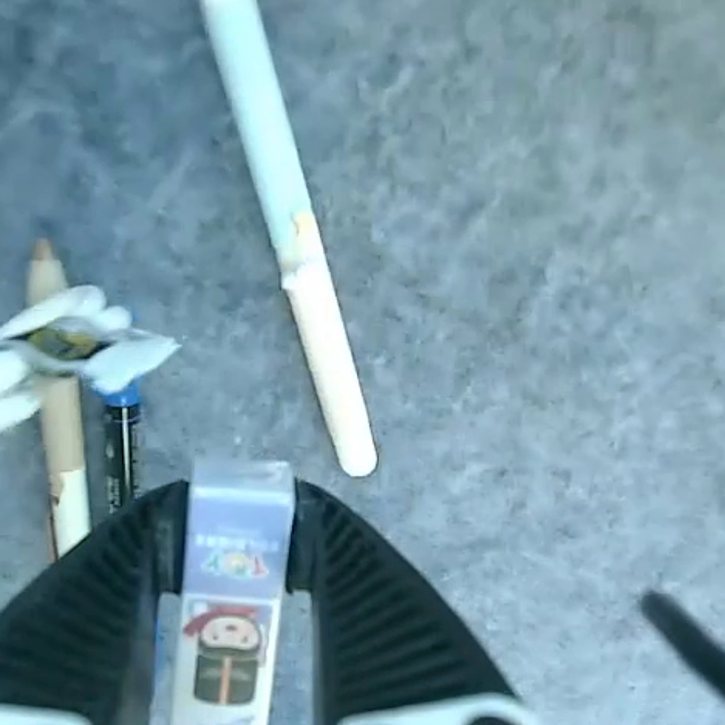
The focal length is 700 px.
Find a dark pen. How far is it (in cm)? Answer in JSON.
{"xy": [121, 450], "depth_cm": 20.6}
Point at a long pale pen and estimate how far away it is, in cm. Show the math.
Pixel: (288, 248)
Endpoints: (270, 241), (317, 228)
Apparent size = sqrt((317 - 270)^2 + (241 - 228)^2) = 49 px
True size ≈ 1.2 cm
Distance = focal length * true size / apparent size = 700 * 1.2 / 49 = 17.1 cm
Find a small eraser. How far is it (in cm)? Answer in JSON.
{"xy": [224, 605], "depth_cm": 12.0}
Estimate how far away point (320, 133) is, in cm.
17.6
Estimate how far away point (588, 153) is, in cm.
17.6
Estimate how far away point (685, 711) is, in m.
0.252
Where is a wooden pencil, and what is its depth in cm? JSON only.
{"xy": [57, 450], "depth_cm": 20.5}
